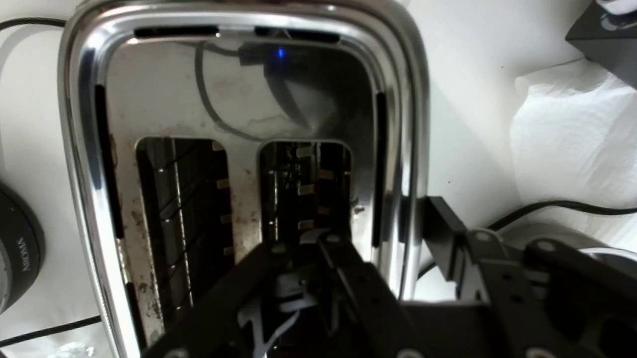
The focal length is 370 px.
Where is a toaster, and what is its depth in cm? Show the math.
Location: (244, 110)
Endpoints: (70, 178), (426, 178)
Apparent size = 426 - 70 = 356 px
Physical size ≈ 13.8 cm
Distance = focal length × physical size / apparent size = 370 × 13.8 / 356 = 14.3 cm
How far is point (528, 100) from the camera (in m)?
0.29
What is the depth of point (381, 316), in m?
0.08
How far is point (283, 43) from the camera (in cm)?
12.5
